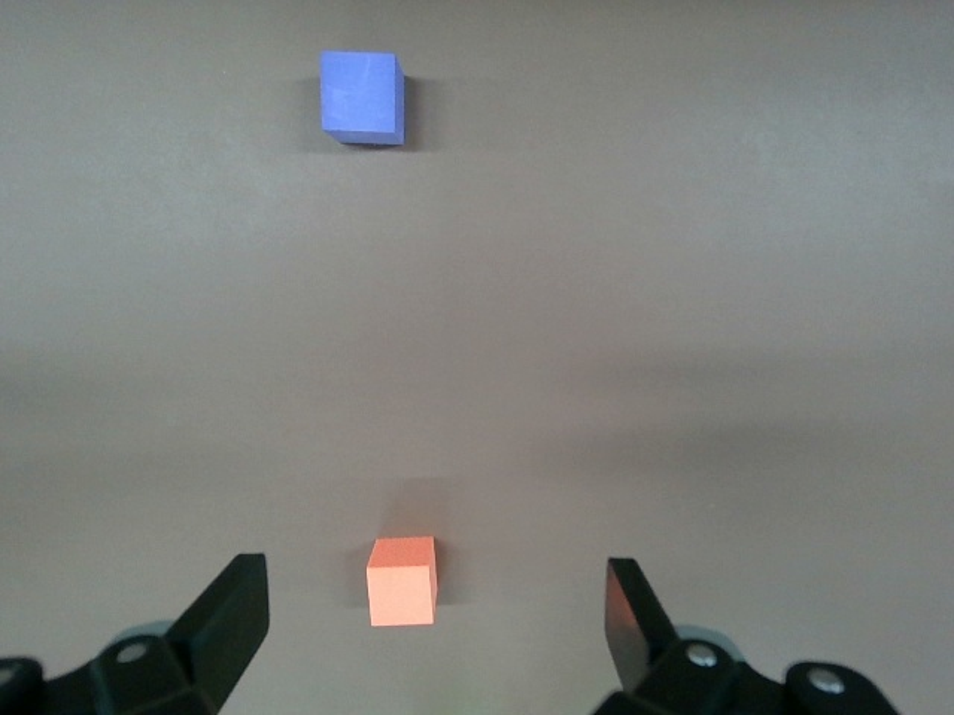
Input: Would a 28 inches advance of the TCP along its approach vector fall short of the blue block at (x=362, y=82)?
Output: No
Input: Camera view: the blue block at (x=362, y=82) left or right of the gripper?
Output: Left
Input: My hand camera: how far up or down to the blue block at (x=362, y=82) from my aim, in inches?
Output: Up 9.6 inches
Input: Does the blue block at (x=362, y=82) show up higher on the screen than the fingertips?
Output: Yes
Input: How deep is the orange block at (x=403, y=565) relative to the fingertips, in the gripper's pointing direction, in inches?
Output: 14.4 inches
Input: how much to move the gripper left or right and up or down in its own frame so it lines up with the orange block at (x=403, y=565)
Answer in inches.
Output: Left 2.3 inches / down 7.1 inches
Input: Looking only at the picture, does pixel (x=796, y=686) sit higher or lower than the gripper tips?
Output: Lower
